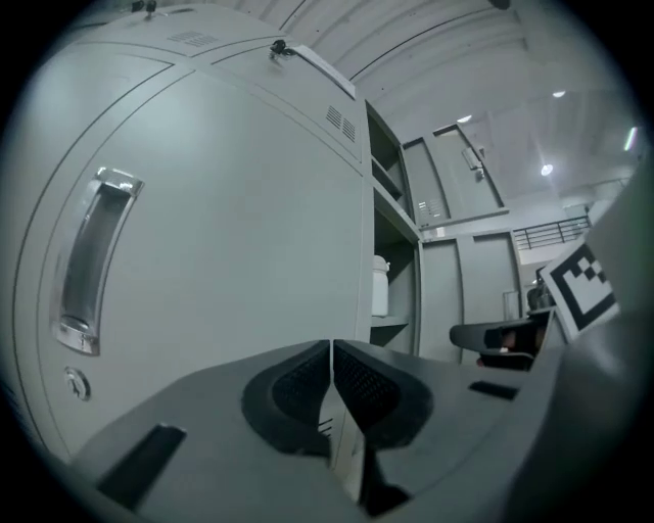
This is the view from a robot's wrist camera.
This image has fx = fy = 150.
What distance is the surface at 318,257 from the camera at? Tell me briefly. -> Somewhere near 0.139 m.
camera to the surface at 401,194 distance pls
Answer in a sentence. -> It's about 0.522 m away.
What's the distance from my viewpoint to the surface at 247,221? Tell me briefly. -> Around 0.100 m.
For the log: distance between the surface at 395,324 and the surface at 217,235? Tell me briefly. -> Looks like 0.386 m.
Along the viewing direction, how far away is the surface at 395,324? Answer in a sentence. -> It's about 0.341 m away.
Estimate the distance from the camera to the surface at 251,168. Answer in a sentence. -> I'd say 0.106 m.
